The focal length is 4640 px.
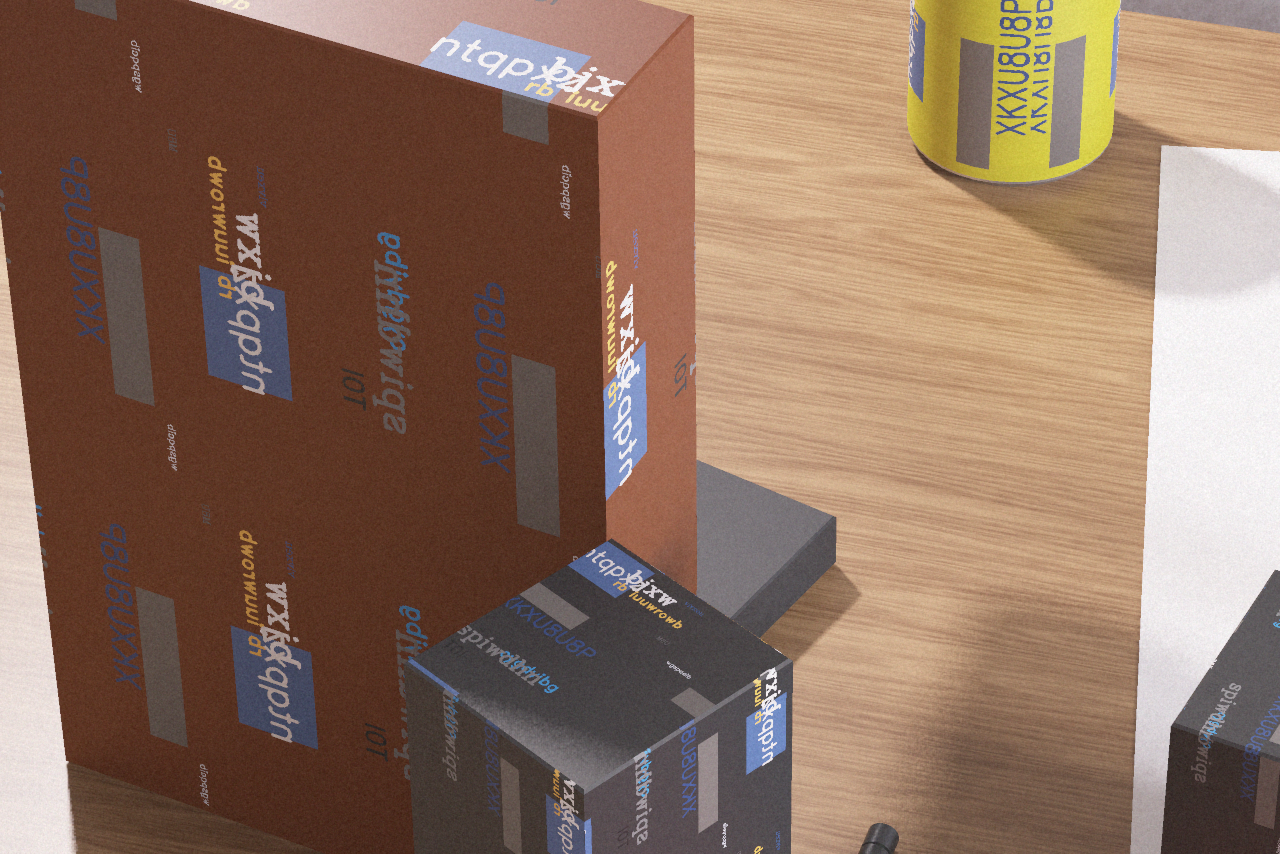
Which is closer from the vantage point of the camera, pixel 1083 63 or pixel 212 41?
pixel 212 41

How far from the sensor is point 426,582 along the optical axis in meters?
1.294

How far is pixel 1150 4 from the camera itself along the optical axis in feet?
6.446

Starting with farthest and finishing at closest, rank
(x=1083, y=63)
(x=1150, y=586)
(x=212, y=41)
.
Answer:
(x=1083, y=63)
(x=1150, y=586)
(x=212, y=41)

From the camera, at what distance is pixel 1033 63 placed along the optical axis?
5.292 ft

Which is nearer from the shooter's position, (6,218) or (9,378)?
(6,218)

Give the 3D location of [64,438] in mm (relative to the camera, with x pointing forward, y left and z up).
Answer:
(1332, 165, -3)

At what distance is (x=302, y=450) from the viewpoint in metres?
1.287

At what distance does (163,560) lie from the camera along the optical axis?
134.2 cm

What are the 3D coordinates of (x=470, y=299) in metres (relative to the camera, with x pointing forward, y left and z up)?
(1.223, 0.045, 0.034)

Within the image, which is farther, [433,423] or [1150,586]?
[1150,586]

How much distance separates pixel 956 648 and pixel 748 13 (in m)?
0.368

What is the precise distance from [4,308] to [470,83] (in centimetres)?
46.0

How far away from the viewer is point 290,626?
4.370 feet

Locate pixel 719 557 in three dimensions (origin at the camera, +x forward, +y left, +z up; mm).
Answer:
(1460, -25, -41)

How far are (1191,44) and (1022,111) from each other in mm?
123

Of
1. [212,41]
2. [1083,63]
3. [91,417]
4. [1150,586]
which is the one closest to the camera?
[212,41]

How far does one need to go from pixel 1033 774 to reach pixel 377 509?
0.796ft

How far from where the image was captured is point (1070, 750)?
1417mm

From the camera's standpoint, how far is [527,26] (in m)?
1.198

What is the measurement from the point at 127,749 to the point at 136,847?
0.102 feet

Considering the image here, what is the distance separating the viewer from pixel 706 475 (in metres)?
1.492

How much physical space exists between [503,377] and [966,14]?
1.387 ft
